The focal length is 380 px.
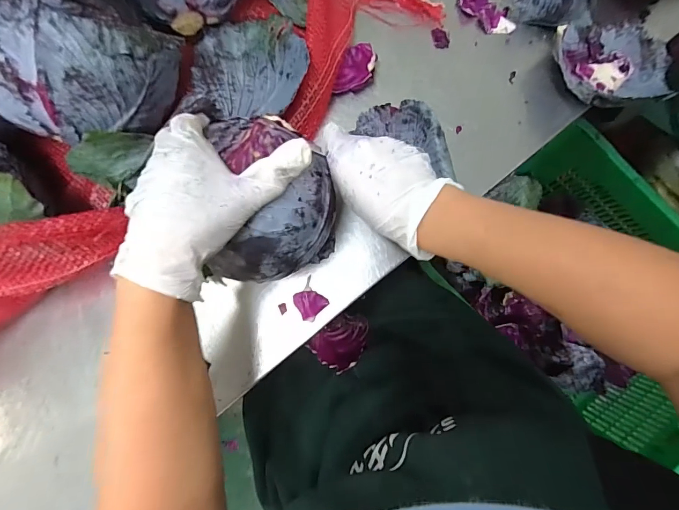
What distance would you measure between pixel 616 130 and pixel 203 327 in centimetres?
104.2

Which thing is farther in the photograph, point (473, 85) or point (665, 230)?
point (665, 230)

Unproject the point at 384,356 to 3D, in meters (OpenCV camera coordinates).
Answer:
(0.058, 0.128, 0.478)

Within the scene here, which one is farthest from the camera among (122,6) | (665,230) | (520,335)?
(520,335)

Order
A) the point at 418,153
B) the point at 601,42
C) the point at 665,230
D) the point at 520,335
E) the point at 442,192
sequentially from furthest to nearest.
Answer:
the point at 520,335
the point at 665,230
the point at 601,42
the point at 418,153
the point at 442,192

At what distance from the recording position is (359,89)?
1.479ft

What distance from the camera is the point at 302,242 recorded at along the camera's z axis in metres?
0.327

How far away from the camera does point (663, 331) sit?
0.740ft

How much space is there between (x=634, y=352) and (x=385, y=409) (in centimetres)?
25.2

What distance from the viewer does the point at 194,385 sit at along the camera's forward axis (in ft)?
0.940

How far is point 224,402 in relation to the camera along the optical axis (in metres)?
0.414

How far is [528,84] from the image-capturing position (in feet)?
1.443

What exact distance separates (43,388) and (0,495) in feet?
0.334

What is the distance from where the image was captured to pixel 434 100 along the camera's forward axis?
44.3cm

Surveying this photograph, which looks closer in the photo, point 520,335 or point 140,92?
point 140,92

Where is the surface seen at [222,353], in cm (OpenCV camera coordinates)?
(-12.5, 10.6, 42.1)

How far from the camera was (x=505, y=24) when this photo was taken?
444mm

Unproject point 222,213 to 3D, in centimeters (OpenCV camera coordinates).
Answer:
(-8.0, -2.9, 26.7)

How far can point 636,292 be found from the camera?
0.233 metres

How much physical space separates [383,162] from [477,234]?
9.7 cm

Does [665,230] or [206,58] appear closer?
[206,58]

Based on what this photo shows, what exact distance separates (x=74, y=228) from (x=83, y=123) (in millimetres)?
100

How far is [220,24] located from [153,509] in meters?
0.471
